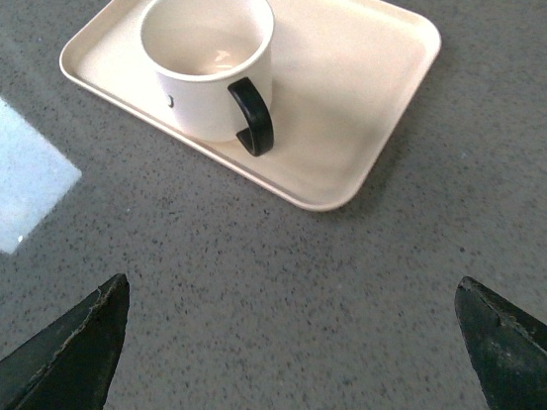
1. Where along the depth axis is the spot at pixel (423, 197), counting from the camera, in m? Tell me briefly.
Along the camera's viewing axis, the spot at pixel (423, 197) is 0.304 meters out.
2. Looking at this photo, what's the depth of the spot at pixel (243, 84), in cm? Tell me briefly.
Along the camera's viewing axis, the spot at pixel (243, 84) is 25.5 centimeters out.
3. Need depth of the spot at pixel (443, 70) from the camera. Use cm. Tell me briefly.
The spot at pixel (443, 70) sits 35.4 centimeters from the camera.
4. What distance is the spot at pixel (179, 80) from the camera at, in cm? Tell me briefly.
Looking through the camera, the spot at pixel (179, 80) is about 24.8 centimeters away.
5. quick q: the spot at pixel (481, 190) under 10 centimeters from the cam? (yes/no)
no
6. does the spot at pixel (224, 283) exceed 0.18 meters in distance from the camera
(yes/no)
yes
